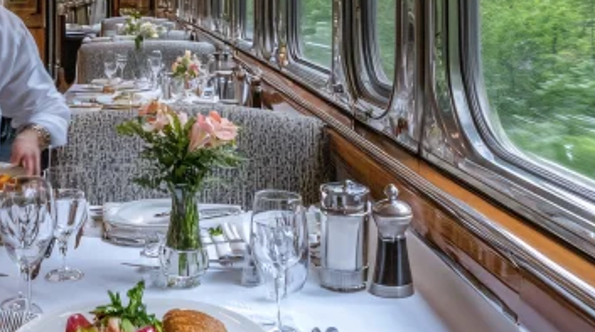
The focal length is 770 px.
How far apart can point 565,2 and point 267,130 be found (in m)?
1.07

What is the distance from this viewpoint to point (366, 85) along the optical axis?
276 cm

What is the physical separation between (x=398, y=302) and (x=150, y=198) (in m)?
1.03

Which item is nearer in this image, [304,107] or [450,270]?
[450,270]

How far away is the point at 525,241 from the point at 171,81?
115 inches

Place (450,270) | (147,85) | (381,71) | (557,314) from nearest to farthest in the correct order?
(557,314), (450,270), (381,71), (147,85)

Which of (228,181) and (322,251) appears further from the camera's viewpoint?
(228,181)

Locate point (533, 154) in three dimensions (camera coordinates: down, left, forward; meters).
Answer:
(-0.03, -0.50, 1.71)

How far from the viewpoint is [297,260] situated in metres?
1.33

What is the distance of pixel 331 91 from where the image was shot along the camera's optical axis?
3121 mm

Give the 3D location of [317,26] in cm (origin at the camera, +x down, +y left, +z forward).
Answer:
(-74, -10, 405)

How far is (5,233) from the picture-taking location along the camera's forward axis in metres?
1.28

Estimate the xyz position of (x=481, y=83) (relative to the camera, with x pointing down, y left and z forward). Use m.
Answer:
(-0.20, -0.44, 1.90)

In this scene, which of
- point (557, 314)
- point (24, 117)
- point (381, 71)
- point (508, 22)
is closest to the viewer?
point (557, 314)

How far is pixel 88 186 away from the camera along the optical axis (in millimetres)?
2285

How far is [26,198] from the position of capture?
1.29m

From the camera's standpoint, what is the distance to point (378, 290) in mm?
1481

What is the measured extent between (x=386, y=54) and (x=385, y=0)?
21 centimetres

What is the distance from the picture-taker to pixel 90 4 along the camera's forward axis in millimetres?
20828

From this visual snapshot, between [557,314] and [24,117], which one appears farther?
[24,117]

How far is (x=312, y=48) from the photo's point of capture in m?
4.15

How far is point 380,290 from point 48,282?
0.63 m

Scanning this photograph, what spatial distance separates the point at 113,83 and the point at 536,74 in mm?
3565
